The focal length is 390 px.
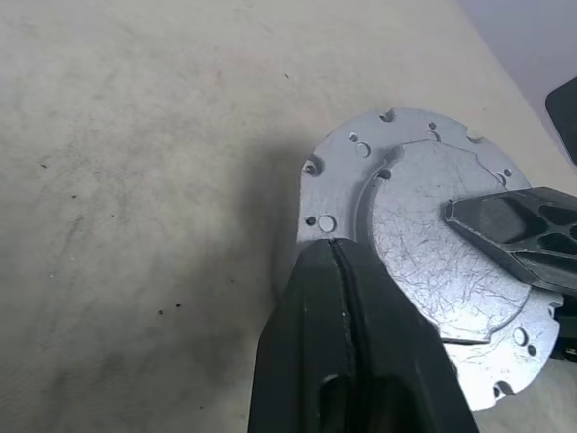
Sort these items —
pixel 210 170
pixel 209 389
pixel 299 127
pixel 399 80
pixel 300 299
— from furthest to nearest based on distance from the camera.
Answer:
pixel 399 80
pixel 299 127
pixel 210 170
pixel 209 389
pixel 300 299

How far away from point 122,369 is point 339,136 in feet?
0.30

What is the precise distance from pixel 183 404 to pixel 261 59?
0.531 ft

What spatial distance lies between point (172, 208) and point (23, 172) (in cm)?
4.3

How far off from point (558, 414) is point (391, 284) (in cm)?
18.0

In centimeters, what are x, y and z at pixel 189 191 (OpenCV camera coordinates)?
(-3.4, -0.9, 13.3)

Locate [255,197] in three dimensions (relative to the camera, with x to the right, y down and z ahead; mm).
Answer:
(-12, -7, 148)

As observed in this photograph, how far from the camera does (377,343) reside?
0.06 meters

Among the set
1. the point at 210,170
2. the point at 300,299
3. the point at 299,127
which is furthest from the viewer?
the point at 299,127

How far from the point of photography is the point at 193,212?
0.13m

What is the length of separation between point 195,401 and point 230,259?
4.4 centimetres

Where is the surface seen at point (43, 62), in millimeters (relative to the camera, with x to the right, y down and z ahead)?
(-80, -50, 126)

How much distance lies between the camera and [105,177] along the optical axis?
0.12 meters

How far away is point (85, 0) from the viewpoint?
149 millimetres

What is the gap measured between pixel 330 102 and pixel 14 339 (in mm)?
178

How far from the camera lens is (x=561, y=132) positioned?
15.9cm

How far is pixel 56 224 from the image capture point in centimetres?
10.7

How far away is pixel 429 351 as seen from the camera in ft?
0.20

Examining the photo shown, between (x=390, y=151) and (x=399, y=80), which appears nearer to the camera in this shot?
(x=390, y=151)

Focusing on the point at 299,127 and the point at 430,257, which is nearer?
the point at 430,257

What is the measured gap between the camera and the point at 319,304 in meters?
0.07

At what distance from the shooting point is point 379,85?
0.26 metres
